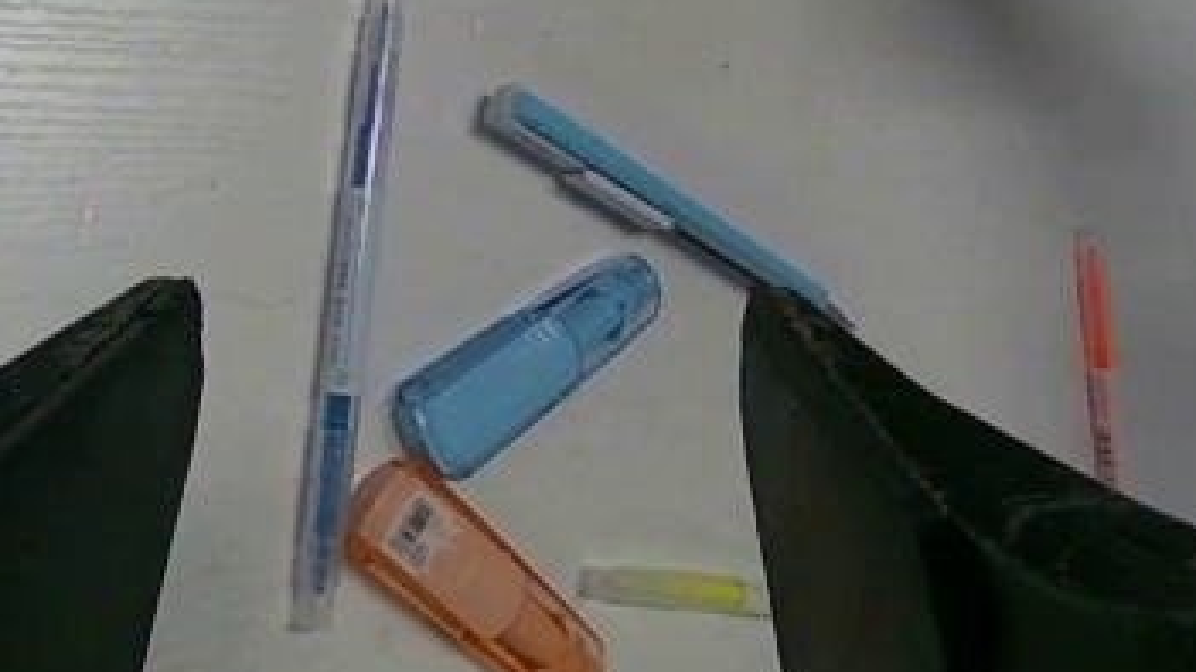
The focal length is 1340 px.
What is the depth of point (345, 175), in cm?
32.2
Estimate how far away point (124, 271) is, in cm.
28.9
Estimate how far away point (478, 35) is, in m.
0.349
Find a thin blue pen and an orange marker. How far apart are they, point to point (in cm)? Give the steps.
Thin blue pen: at (328, 465), depth: about 31.0 cm
Orange marker: at (420, 540), depth: about 31.2 cm
Difference in the image plane: about 2.8 cm
Depth difference = 31.2 - 31.0 = 0.2 cm
Distance = sqrt(difference in the image plane^2 + depth difference^2) = sqrt(2.8^2 + 0.2^2) = 2.8 cm
